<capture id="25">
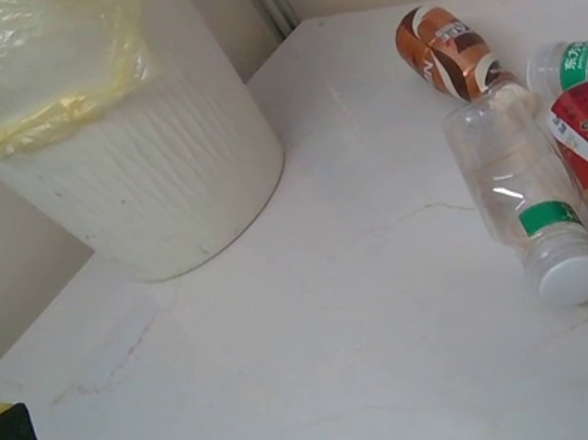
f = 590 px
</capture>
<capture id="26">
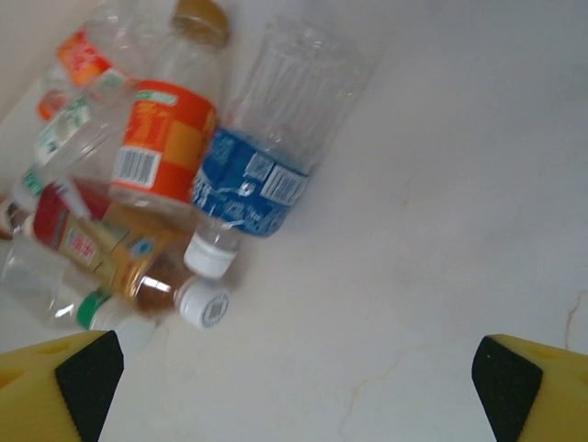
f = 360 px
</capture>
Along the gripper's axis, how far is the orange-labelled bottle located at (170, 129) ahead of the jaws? 17 cm.
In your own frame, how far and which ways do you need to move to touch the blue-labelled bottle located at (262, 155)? 2 cm left, 2 cm up and 12 cm forward in the hand's frame.
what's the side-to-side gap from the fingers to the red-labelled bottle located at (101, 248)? 13 cm left.
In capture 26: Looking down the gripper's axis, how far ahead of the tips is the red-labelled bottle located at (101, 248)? Close to 14 cm.
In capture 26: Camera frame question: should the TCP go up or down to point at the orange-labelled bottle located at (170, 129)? Go up to aim at the orange-labelled bottle located at (170, 129).
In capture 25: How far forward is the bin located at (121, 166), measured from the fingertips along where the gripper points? Roughly 37 cm.
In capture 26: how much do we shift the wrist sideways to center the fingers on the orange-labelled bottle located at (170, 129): That's 8 cm left.
